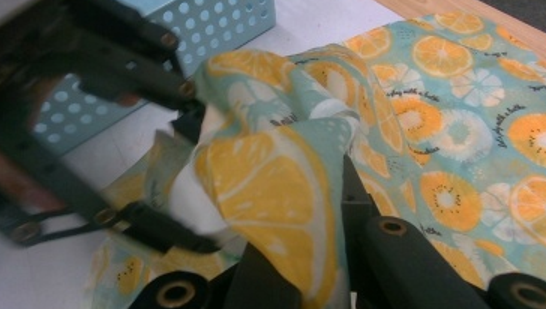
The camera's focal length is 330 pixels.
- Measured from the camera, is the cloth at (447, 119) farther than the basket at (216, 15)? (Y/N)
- N
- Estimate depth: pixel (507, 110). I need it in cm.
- 24.5 cm
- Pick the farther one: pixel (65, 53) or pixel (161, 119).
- pixel (161, 119)
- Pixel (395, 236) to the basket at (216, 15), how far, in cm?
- 27.7 cm
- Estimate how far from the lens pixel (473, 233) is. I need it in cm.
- 20.6 cm
